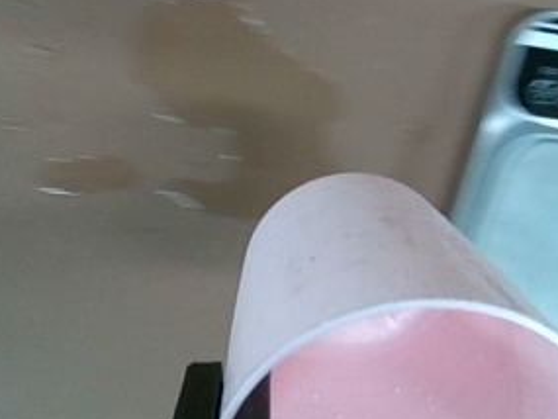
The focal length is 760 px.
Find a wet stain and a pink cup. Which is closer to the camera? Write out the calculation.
Wet stain: pixel (214, 65), depth: about 33.2 cm
Pink cup: pixel (406, 359), depth: about 20.4 cm
Depths: 20.4 < 33.2
Closer: pink cup
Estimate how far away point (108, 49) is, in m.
0.319
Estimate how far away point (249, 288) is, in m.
0.167
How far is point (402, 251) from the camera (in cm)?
14.7
